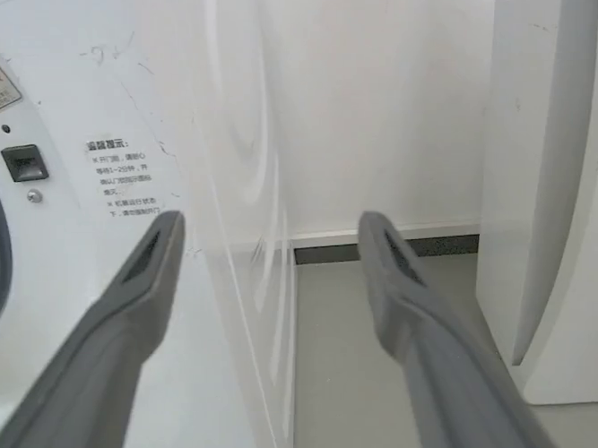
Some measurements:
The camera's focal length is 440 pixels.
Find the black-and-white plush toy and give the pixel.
I can't answer that: there isn't a black-and-white plush toy in the photo.

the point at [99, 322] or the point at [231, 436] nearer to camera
The point at [99, 322]

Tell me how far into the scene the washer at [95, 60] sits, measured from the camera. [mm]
196 millimetres

